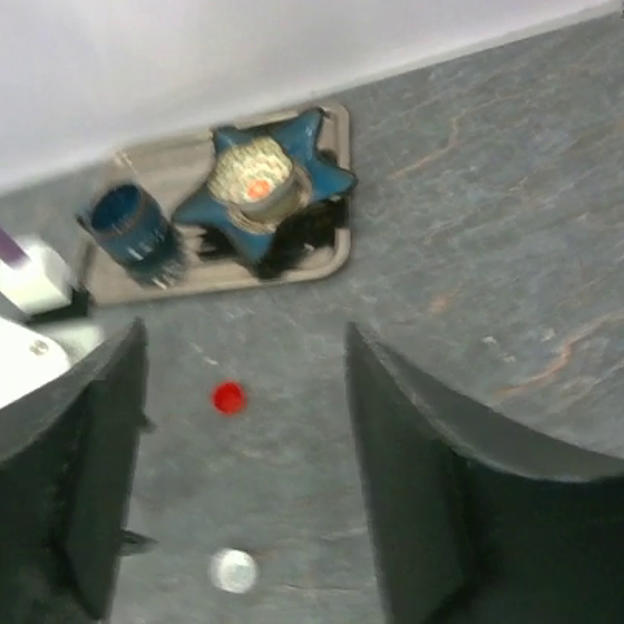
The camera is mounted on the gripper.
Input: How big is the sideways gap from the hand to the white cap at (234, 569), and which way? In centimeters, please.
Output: 1.4 centimetres left.
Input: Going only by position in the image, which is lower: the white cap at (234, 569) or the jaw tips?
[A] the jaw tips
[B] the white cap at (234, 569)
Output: B
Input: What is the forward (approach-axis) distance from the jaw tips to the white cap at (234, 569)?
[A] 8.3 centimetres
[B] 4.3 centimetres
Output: B
